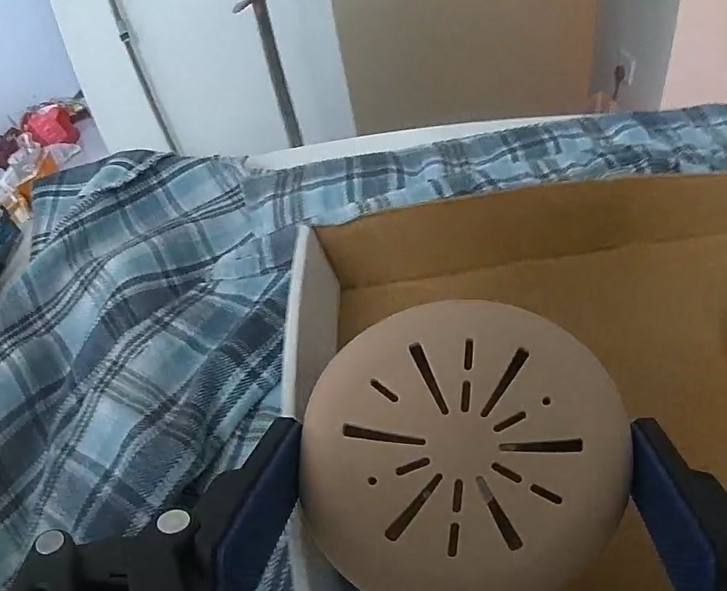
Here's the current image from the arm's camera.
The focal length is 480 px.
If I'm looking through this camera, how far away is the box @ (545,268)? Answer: approx. 8.0 inches
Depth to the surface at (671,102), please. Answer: approx. 38.6 inches
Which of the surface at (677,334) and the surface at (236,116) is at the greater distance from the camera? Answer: the surface at (236,116)
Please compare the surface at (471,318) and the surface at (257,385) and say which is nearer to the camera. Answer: the surface at (471,318)
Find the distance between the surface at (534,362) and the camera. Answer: approx. 4.2 inches
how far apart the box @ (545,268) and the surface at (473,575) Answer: approx. 6.0 inches
